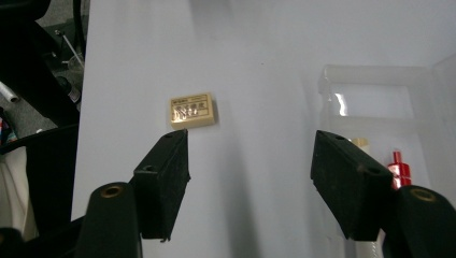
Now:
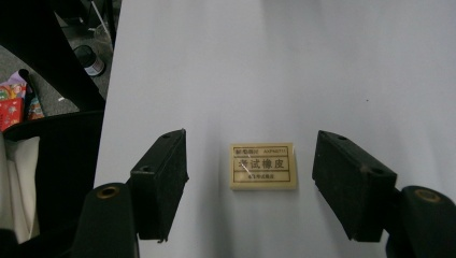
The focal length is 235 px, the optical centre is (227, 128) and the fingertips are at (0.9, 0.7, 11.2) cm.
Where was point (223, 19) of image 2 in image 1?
[164, 23]
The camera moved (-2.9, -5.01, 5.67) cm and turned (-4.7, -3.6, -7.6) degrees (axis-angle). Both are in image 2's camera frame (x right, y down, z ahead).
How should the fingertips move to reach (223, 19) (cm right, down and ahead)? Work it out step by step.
Match in image 1: (164, 23)
Lens distortion: small
Without the rotation = (164, 23) rotated by (4.7, 3.6, 7.6) degrees = (193, -6)
Disparity in x = 193 - 223 = -30 px
Pixels from centre = 193 - 227 = -34 px
Depth = (focal length · move right - pixels from centre · move ahead) / disparity = (235 · (-2.9) - (-34) · 5.67) / (-30) = (-681.5 - (-192.78)) / (-30) = -488.72 / (-30) = 16.3 cm
Right of the camera = (x - centre x) · depth / focal length = (223 - 227) · 16.3 / 235 = -0.3 cm
Down from the camera = (y - centre y) · depth / focal length = (19 - 128) · 16.3 / 235 = -7.6 cm
From the fingertips = (right, down, depth) - fingertips = (-0.3, -7.6, 16.3) - (0.9, 0.7, 11.2) = (-1.2, -8.3, 5.1) cm
Between the fingers? no
